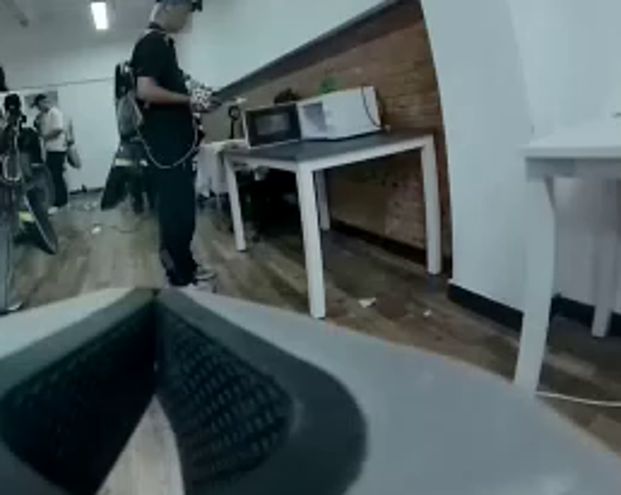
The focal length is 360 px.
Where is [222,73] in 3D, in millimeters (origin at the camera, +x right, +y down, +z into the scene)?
(-985, -2116, 4076)

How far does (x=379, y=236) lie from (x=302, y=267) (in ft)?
1.872

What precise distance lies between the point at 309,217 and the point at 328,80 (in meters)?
0.967

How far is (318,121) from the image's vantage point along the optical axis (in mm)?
2139

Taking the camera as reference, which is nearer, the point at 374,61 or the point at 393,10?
the point at 393,10

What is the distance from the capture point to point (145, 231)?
11.217 feet

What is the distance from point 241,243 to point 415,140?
148.9cm

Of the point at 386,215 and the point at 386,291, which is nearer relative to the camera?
the point at 386,291

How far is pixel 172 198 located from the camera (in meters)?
1.853

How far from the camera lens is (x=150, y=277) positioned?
2.343m

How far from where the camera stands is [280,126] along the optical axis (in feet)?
7.520

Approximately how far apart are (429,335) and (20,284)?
2.427 meters

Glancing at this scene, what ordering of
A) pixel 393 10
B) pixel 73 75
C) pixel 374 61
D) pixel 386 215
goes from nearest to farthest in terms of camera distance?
1. pixel 393 10
2. pixel 374 61
3. pixel 386 215
4. pixel 73 75

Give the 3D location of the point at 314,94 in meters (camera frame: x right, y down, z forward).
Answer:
(0.083, -1.175, 2.802)

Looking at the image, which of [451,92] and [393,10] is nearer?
[451,92]

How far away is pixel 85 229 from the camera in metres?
3.532

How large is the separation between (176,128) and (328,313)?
1185mm

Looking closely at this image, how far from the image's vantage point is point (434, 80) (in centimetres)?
181.9

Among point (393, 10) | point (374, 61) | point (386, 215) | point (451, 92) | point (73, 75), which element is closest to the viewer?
point (451, 92)

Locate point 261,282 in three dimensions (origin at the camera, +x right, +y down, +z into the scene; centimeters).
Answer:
(-28.2, 20.9, 226.3)

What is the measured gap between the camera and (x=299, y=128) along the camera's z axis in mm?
2337

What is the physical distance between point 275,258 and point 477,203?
1399 millimetres

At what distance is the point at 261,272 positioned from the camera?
94.92 inches
